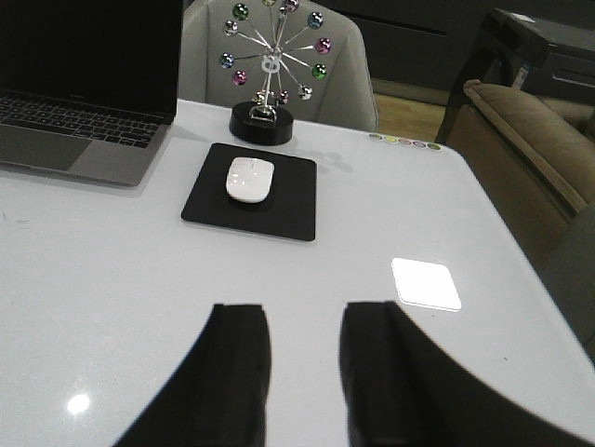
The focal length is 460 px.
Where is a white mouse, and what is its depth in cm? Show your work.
Pixel: (251, 174)
Edges: (228, 175), (271, 184)
Size in the image = √((271 − 228)² + (184 − 175)²) = 44 px
Real size ≈ 5.7 cm
Depth = focal length × real size ÷ size in the image = 460 × 5.7 ÷ 44 = 59.6 cm
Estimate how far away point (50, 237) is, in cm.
47.8
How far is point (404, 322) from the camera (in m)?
0.10
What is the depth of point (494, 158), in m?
1.40
